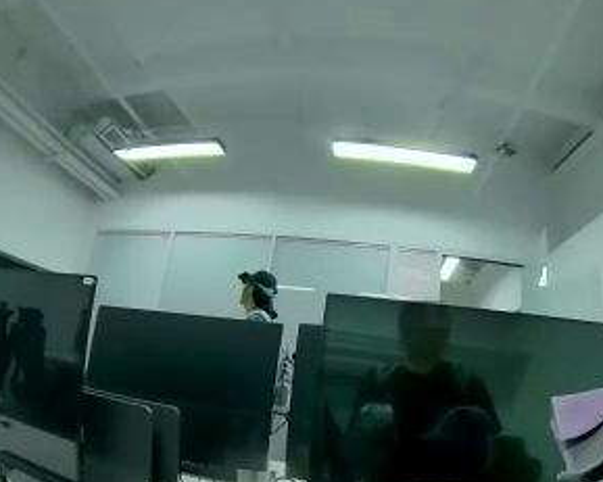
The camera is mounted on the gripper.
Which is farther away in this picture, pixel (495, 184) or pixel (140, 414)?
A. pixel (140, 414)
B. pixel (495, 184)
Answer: B
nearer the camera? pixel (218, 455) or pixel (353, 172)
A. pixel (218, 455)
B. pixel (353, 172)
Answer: A
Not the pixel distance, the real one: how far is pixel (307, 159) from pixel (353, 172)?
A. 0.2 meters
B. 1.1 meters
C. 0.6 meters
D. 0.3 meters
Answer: C
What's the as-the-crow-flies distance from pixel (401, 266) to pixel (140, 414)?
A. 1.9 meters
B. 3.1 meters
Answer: B
